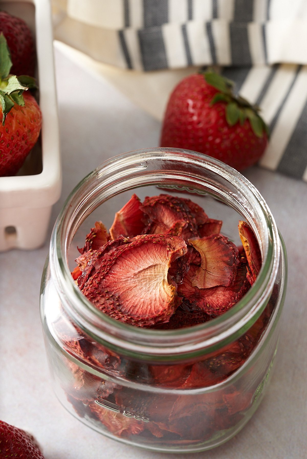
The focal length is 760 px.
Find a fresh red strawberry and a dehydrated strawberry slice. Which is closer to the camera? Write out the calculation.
Fresh red strawberry: pixel (214, 121), depth ~ 34.4 cm
Dehydrated strawberry slice: pixel (135, 279), depth ~ 25.2 cm
Compare the depths: 25.2 < 34.4
Answer: dehydrated strawberry slice
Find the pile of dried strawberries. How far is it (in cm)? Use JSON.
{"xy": [163, 295], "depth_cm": 24.5}
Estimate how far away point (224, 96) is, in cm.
34.5
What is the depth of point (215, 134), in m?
0.346
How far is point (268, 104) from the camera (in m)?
0.385
